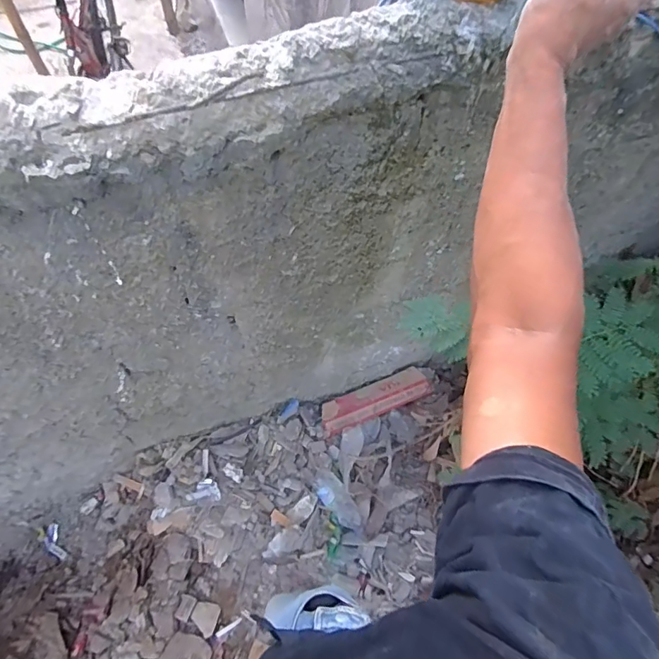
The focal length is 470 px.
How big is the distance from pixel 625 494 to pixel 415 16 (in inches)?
45.71

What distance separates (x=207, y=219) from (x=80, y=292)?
238 millimetres

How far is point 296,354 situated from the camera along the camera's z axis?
1.234 m

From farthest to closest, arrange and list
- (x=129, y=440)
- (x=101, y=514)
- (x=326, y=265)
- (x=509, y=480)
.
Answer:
(x=101, y=514) > (x=129, y=440) > (x=326, y=265) > (x=509, y=480)

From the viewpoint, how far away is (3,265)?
643 mm

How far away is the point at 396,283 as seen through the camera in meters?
1.081

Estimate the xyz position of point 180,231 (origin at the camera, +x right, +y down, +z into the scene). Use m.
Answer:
(-0.229, -0.151, 0.709)

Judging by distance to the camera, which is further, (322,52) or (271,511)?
(271,511)

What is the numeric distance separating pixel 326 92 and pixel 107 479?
1.367 meters

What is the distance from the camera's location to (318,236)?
84.2 cm

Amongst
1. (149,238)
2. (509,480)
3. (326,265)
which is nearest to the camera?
(509,480)

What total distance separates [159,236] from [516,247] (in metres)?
0.531

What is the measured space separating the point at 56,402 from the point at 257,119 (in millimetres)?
769

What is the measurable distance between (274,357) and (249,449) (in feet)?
1.435

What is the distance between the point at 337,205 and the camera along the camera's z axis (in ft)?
2.577

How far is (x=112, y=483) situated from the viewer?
1490 mm

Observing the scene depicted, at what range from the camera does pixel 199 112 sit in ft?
1.767

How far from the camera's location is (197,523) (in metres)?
1.383

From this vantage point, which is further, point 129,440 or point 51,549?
point 51,549

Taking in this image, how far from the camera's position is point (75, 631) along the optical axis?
136.2cm

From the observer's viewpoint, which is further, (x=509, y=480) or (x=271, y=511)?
(x=271, y=511)

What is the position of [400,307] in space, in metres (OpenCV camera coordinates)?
(0.181, -0.056, 1.187)

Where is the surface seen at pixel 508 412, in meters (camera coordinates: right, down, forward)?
(0.112, 0.052, 0.293)
